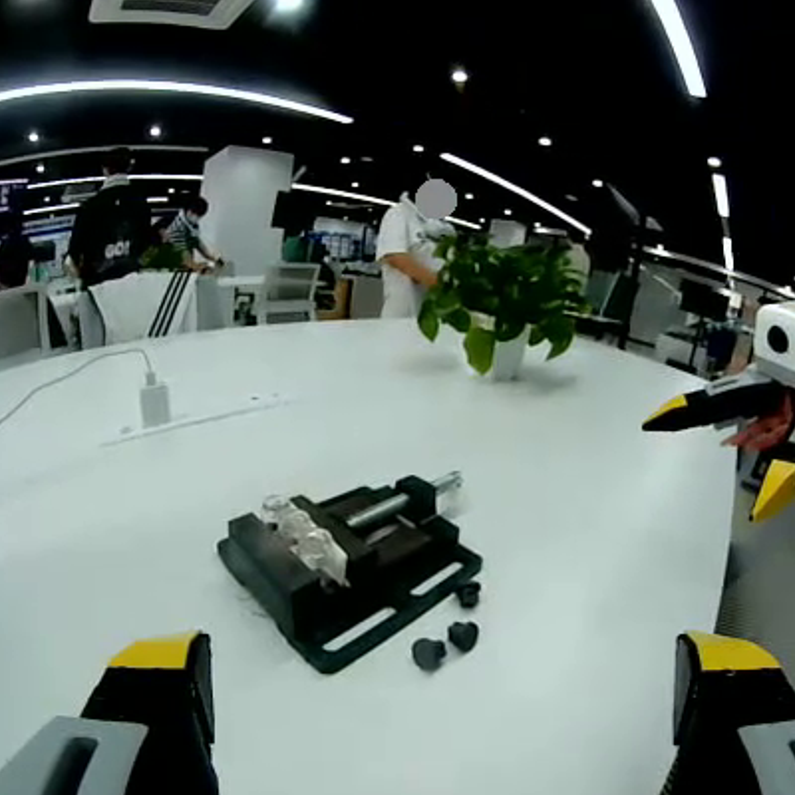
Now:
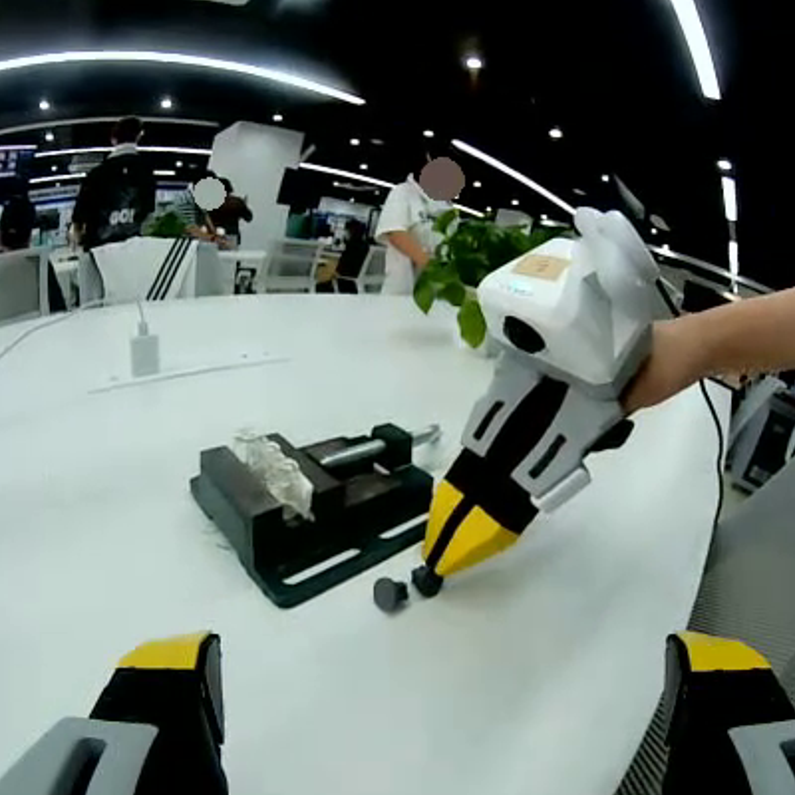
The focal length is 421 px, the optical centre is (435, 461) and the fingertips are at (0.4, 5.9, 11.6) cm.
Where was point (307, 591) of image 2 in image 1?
[347, 655]
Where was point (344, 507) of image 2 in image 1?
[377, 568]
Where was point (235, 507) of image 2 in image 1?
[271, 581]
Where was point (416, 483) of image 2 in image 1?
[444, 537]
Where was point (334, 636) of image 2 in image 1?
[374, 696]
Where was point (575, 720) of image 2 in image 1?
[603, 756]
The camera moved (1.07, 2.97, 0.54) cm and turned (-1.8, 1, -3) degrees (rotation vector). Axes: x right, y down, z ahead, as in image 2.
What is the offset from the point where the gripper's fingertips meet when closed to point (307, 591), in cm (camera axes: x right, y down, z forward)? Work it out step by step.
In image 1: (347, 655)
Lens distortion: too large to triangulate
Depth by eye ≈ 21.7 cm
Right of the camera ≈ -7.1 cm
Down from the camera ≈ 7.2 cm
From the fingertips = (right, down, depth) - fingertips = (-7.1, 7.2, 21.7) - (0.4, 5.9, 11.6) = (-7.5, 1.3, 10.1) cm
Would closing now pinch that exact spot? no
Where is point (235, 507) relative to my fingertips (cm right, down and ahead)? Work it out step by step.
In image 1: (271, 581)
Lens distortion: too large to triangulate
Depth by eye ≈ 21.1 cm
Right of the camera ≈ -10.9 cm
Down from the camera ≈ 2.5 cm
From the fingertips = (right, down, depth) - fingertips = (-10.9, 2.5, 21.1) - (0.4, 5.9, 11.6) = (-11.3, -3.4, 9.5) cm
Would closing now pinch that exact spot? no
